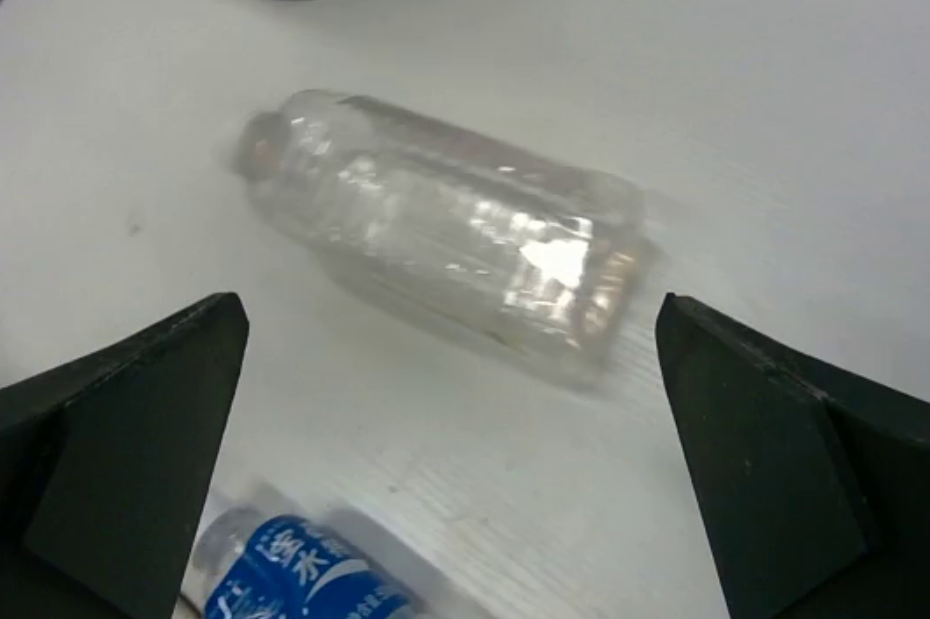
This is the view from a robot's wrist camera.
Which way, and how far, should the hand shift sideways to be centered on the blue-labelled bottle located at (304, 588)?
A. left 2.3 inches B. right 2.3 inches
A
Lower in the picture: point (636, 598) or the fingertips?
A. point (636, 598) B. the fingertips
A
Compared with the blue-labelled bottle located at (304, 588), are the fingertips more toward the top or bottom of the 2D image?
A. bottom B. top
B
